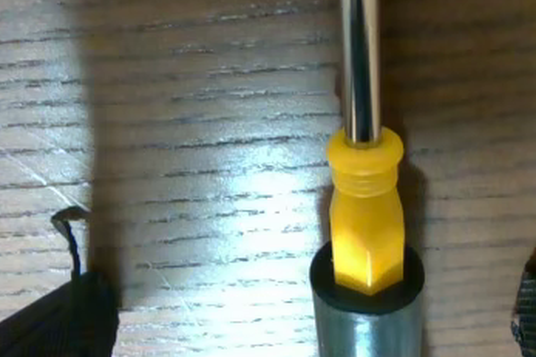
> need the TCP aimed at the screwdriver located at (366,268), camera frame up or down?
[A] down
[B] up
[B]
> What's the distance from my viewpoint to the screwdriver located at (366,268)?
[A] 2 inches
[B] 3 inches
[B]
